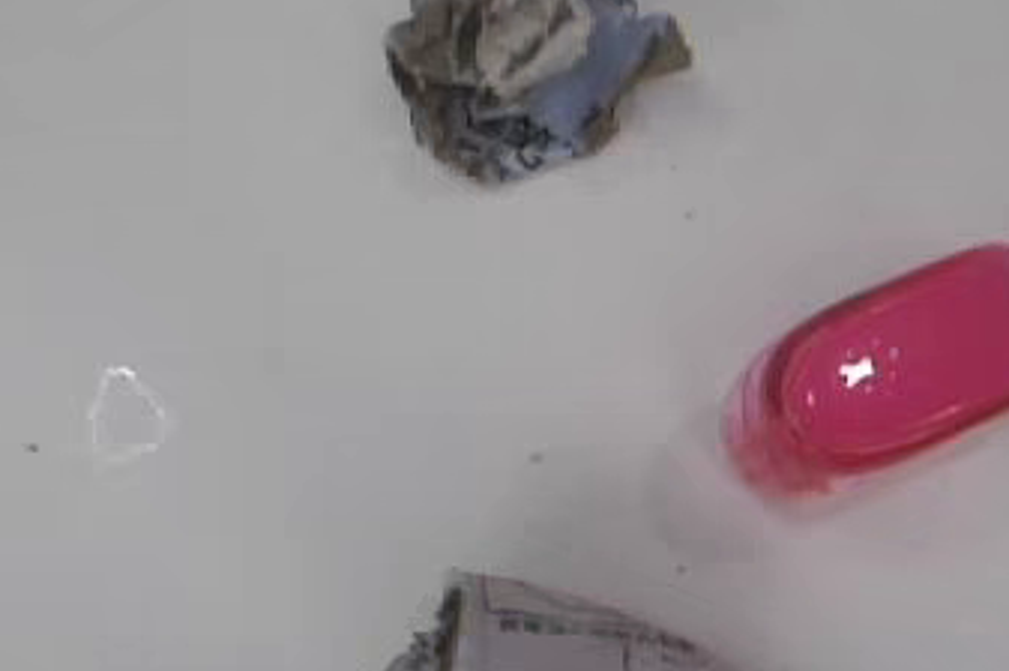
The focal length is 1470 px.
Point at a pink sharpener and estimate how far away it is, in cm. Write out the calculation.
Pixel: (938, 348)
Endpoints: (859, 298), (923, 446)
Apparent size = √((923 - 859)² + (446 - 298)²) = 161 px
Actual size ≈ 1.8 cm
Distance = focal length × actual size / apparent size = 1470 × 1.8 / 161 = 16.4 cm
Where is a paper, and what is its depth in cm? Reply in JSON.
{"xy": [519, 55], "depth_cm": 17.9}
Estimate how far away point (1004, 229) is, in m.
0.194
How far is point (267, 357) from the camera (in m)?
0.202
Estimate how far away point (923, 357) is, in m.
0.158
